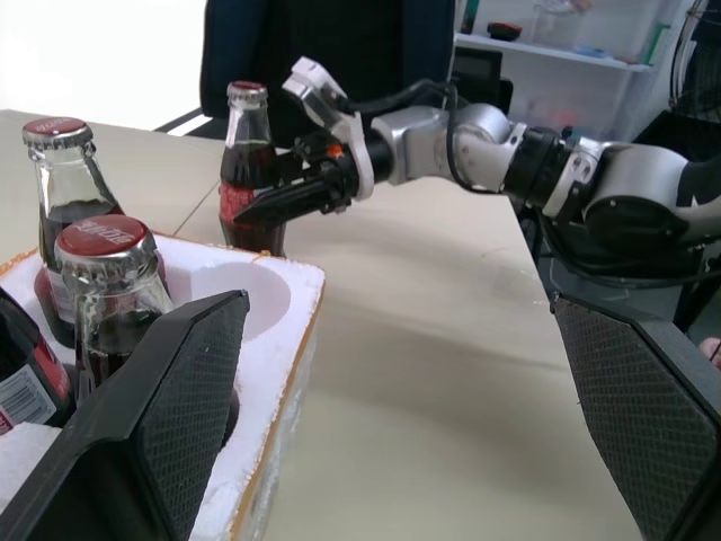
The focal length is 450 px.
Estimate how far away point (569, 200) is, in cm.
34.7
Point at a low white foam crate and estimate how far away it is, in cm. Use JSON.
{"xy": [284, 287], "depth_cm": 26.6}
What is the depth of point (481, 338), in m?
0.39
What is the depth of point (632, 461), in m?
0.07
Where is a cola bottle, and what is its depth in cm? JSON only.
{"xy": [249, 157], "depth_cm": 33.3}
